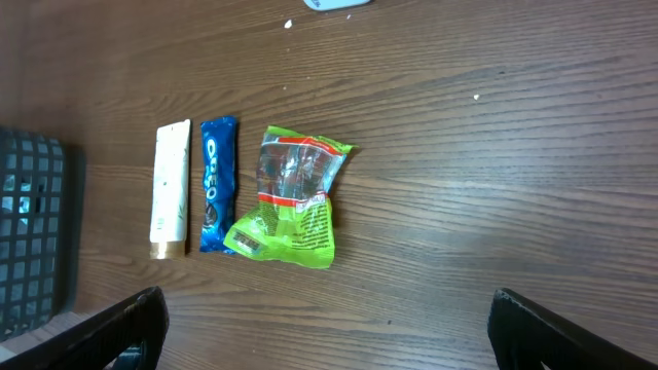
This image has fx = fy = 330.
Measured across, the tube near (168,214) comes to 5.3 cm.
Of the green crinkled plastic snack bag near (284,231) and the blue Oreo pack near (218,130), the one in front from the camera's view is the green crinkled plastic snack bag.
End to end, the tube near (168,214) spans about 21.1 cm.
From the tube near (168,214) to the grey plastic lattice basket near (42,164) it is 29.2 cm.
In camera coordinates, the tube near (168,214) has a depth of 49.1 cm.
